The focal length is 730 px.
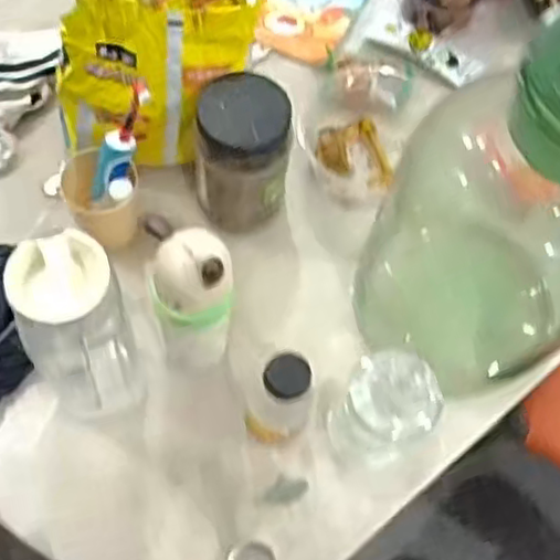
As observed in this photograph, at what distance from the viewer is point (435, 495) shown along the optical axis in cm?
148.5

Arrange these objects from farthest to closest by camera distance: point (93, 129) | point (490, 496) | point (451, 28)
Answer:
point (490, 496) → point (451, 28) → point (93, 129)

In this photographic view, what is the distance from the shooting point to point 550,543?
1.458m

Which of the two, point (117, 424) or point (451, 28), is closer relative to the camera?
point (117, 424)

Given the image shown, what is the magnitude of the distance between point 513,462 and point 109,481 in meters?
1.020

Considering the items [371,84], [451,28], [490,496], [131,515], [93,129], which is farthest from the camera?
[490,496]

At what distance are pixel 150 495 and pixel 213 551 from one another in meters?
0.080

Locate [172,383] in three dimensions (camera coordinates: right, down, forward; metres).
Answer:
(-0.109, 0.105, 0.731)

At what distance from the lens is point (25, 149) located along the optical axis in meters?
0.840

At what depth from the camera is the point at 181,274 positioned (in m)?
0.575

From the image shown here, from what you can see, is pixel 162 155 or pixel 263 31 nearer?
pixel 162 155

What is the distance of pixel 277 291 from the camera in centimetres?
79.8

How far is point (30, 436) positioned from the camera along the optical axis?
0.701 metres

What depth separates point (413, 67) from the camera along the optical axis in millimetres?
920

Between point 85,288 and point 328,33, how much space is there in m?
0.560

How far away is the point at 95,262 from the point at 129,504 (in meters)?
0.275

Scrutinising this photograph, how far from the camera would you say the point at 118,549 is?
0.677 metres

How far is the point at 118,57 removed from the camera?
2.310ft

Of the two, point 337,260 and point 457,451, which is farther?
point 337,260

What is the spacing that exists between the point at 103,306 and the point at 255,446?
10.15 inches

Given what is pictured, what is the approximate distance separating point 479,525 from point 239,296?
93.8cm

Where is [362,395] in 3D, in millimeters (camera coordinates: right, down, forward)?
(70, 98, 617)

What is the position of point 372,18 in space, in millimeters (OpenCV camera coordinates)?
(120, -340, 963)
